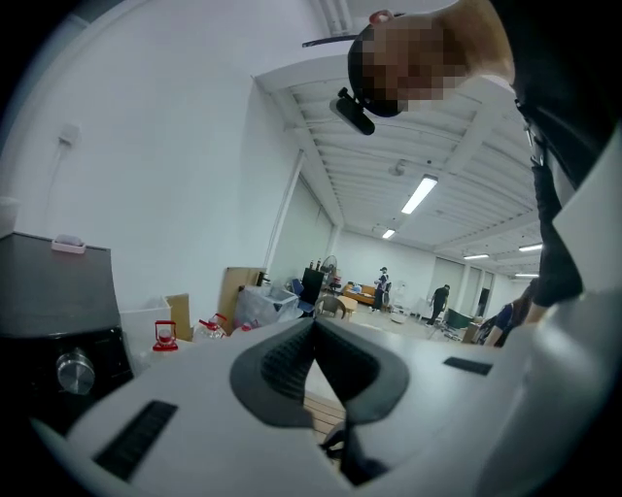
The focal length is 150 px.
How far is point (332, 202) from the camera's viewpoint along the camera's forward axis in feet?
12.11

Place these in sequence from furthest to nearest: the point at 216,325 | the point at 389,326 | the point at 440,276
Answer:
the point at 440,276, the point at 389,326, the point at 216,325

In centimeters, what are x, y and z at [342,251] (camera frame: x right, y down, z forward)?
(116.7, 18.2, 567.6)

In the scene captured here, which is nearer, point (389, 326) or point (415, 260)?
point (389, 326)

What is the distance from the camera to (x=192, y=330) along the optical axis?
3.050ft

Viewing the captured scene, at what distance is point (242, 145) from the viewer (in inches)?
39.69

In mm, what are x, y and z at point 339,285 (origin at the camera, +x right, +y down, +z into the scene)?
(998, 1441, 5309)

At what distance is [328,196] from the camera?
328.6cm

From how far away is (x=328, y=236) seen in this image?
5040 mm

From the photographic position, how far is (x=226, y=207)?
1082 millimetres

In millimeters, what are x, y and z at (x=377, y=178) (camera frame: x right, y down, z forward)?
(1099, -1178, 2243)

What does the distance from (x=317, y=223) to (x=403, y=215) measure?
218.5 centimetres

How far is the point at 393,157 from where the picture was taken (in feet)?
5.43

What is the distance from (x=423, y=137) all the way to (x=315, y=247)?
3318 millimetres

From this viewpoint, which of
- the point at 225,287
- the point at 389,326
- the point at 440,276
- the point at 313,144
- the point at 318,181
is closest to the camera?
the point at 225,287

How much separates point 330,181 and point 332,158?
28.99 inches

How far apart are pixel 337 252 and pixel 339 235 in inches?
27.88

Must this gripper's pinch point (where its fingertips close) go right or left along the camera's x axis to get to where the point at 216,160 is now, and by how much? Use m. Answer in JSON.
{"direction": "left", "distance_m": 0.707}

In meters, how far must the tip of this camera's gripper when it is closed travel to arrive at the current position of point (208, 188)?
1.18

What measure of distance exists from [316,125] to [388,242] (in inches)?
196.28

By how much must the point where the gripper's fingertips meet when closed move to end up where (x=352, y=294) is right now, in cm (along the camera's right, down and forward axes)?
(136.5, 159.9, 477.1)

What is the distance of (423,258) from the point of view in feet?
16.03

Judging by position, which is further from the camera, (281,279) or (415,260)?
(415,260)

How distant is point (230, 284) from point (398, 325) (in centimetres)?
426.1

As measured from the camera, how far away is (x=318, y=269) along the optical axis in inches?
114.85

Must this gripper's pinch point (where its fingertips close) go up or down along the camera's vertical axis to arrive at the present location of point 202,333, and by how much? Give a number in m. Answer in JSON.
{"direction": "down", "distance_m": 0.502}

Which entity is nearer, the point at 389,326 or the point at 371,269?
the point at 389,326
